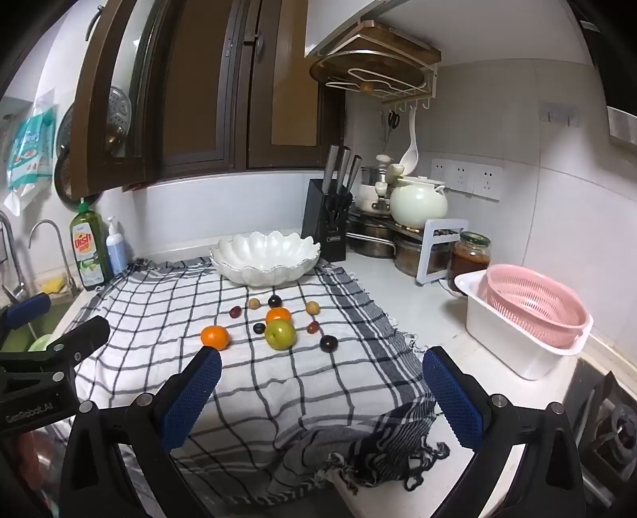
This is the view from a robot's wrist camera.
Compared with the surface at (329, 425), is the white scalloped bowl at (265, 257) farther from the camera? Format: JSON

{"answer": true}

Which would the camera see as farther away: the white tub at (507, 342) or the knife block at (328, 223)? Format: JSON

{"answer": "knife block"}

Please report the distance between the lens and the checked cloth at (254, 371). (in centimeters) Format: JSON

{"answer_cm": 32.4}

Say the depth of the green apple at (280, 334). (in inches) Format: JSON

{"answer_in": 14.0}

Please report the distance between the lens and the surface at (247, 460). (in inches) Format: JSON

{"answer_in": 9.3}

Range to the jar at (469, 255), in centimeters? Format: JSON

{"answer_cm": 50.3}

